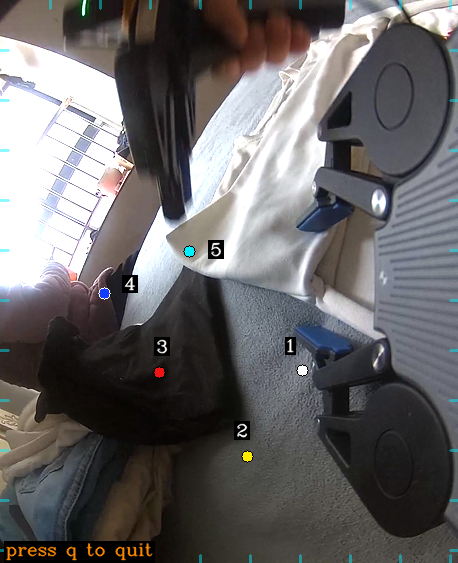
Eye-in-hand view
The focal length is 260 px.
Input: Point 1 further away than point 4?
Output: no
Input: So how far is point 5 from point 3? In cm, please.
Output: 12.8 cm
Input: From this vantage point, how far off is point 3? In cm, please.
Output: 25.3 cm
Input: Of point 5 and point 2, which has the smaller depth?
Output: point 2
